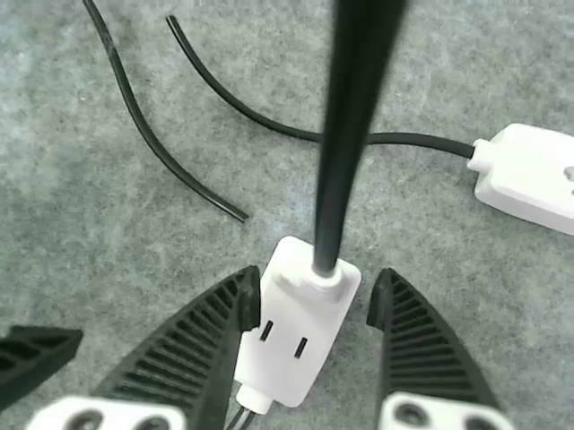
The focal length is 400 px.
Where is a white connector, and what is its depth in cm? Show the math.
Pixel: (283, 353)
Edge pixels: (253, 410), (314, 273)
Apparent size = √((314 − 253)² + (410 − 273)²) = 150 px
Real size ≈ 5.2 cm
Depth = focal length × real size ÷ apparent size = 400 × 5.2 ÷ 150 = 13.9 cm
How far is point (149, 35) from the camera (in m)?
0.164
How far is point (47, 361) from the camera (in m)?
0.081
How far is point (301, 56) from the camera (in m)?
0.167
